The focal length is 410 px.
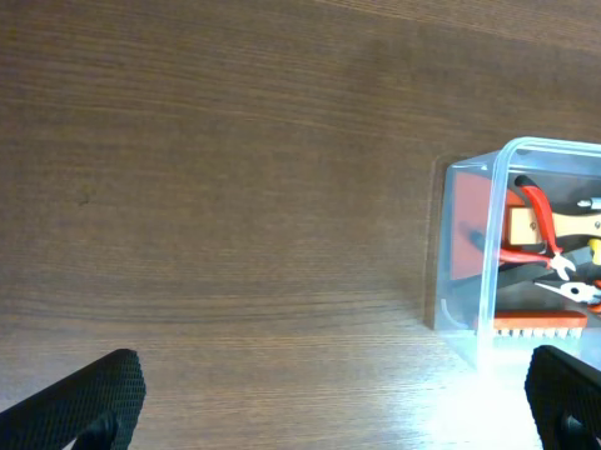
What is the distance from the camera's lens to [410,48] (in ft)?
1.152

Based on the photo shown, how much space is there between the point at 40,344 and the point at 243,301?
0.499 ft

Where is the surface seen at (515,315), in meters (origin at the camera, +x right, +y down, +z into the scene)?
(0.204, 0.086, 0.367)

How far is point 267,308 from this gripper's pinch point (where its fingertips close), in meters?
0.256

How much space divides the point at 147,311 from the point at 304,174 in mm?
168

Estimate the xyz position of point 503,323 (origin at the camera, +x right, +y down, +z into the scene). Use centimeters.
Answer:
(18.9, 9.2, 36.1)

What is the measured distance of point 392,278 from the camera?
1.185 feet

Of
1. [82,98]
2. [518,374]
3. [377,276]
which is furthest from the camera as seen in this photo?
[518,374]

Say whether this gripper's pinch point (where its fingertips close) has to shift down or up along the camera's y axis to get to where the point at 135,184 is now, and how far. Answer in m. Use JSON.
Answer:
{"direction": "up", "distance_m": 0.065}

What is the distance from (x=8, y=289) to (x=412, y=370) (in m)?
0.335

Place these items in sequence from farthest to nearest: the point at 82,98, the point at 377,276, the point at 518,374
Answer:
the point at 518,374 → the point at 377,276 → the point at 82,98

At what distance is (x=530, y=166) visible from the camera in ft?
1.201

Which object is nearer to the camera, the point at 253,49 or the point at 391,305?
the point at 253,49

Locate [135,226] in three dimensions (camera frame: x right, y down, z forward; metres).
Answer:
(-0.127, 0.002, 0.327)

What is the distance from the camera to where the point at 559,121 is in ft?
1.239

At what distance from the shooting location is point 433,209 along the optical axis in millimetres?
363

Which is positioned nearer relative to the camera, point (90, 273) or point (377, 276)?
point (90, 273)

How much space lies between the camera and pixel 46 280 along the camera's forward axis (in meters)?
0.321

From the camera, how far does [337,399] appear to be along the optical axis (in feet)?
1.182

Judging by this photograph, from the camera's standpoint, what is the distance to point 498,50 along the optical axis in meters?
0.364

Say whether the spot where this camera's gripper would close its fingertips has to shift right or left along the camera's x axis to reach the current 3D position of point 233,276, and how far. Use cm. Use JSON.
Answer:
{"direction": "left", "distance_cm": 6.2}

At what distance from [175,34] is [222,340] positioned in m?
0.246

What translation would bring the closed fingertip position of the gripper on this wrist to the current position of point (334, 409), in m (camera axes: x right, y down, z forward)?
(0.023, 0.131, 0.266)

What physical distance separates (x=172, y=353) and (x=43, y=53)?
0.245 metres

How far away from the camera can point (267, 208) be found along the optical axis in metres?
0.341

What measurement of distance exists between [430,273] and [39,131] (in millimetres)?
334

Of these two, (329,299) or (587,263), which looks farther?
(587,263)
